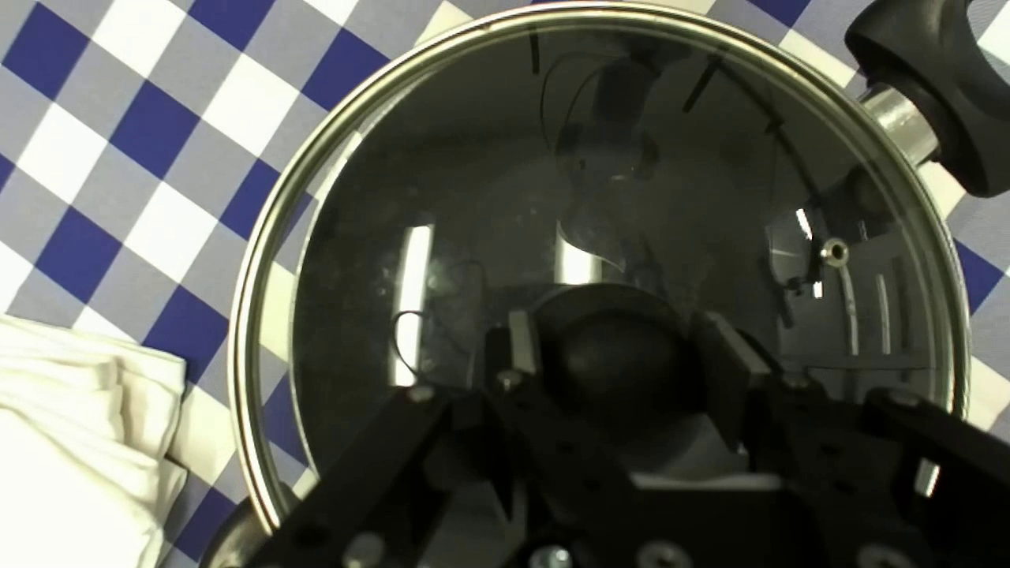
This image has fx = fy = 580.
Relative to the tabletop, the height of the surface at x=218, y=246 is 0 millimetres.
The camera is 320 millimetres above the tabletop.
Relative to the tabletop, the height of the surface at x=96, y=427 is 29 millimetres.
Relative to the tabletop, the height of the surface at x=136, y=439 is 16 millimetres.
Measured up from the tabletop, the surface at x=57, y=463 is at 41 millimetres.
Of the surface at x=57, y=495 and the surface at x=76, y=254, the surface at x=76, y=254 is lower.
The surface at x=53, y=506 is 43 millimetres above the tabletop.
